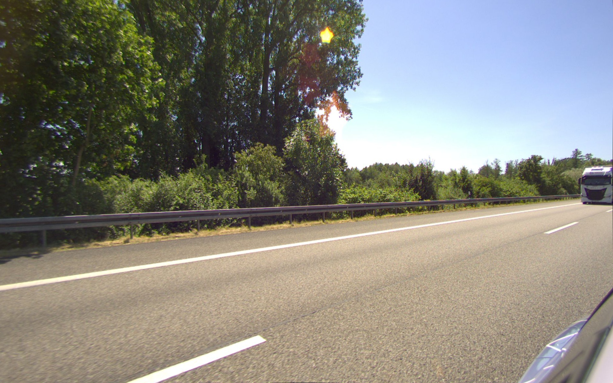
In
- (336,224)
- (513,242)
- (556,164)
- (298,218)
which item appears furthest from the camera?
(556,164)

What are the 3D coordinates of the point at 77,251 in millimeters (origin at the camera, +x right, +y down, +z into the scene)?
(-5188, 1413, 7309)

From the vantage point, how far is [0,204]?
9290 mm

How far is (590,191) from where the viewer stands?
34156 millimetres

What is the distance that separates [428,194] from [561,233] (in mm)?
14797

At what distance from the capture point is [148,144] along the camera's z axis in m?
30.1

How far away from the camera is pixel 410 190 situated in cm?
2433

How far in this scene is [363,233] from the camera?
10259 millimetres

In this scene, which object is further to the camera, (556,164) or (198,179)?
(556,164)

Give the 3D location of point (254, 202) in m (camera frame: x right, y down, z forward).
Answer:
(-2.20, 0.65, 14.64)

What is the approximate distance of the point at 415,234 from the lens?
9.98 meters

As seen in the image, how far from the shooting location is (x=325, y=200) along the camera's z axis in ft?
56.4

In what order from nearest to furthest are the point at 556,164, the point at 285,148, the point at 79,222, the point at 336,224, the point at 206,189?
the point at 79,222
the point at 336,224
the point at 206,189
the point at 285,148
the point at 556,164

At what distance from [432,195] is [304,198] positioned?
12790mm

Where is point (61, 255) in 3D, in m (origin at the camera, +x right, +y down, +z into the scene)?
(-5.20, 1.41, 6.84)

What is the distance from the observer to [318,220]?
14503mm

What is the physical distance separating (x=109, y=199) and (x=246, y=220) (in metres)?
5.29

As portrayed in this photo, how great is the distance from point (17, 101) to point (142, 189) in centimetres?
431

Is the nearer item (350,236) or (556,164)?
(350,236)

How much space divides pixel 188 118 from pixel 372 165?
17.2 meters

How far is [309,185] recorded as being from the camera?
52.7 ft

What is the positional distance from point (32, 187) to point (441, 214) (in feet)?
57.9
